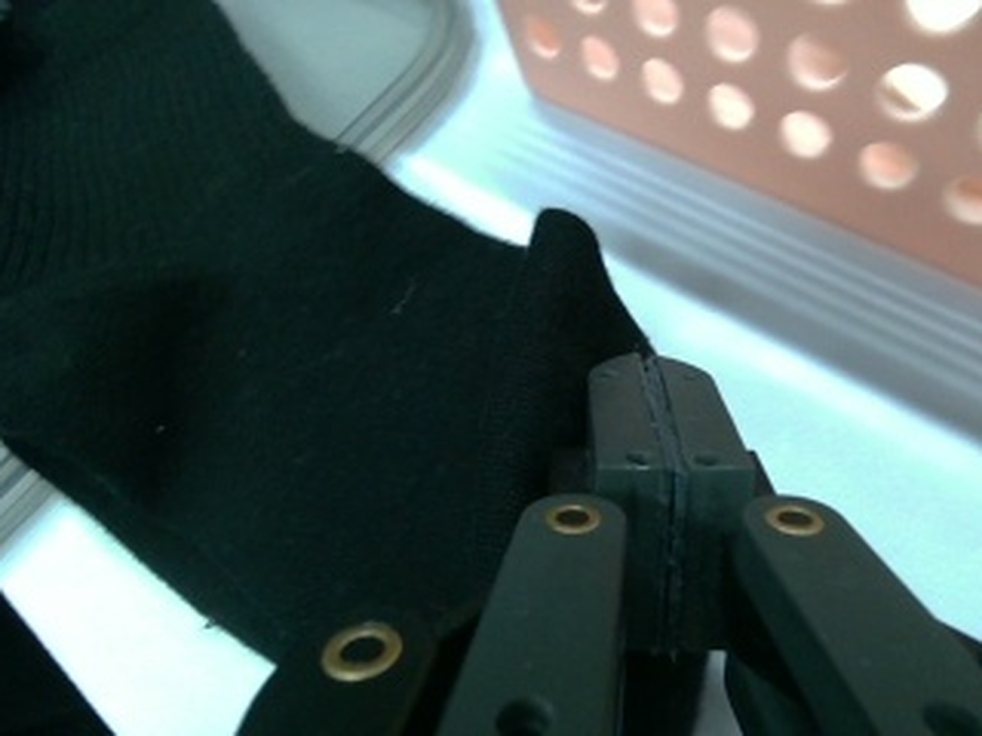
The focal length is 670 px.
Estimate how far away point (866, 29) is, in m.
0.092
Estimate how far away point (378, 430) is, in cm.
10.1
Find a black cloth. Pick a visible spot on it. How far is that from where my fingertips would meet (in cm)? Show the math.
Where the fingertips would meet: at (640, 418), depth ≈ 11.2 cm
Black cloth: at (280, 366), depth ≈ 11.3 cm
Forward = object depth − fingertip depth = 11.3 − 11.2 = 0.1 cm
Right of the fingertips ≈ -6.1 cm
Down from the fingertips ≈ -0.9 cm
Total distance = √(forward² + right² + down²) = √(0.1² + (-6.1)² + (-0.9)²) = 6.2 cm
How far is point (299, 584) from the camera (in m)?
0.091
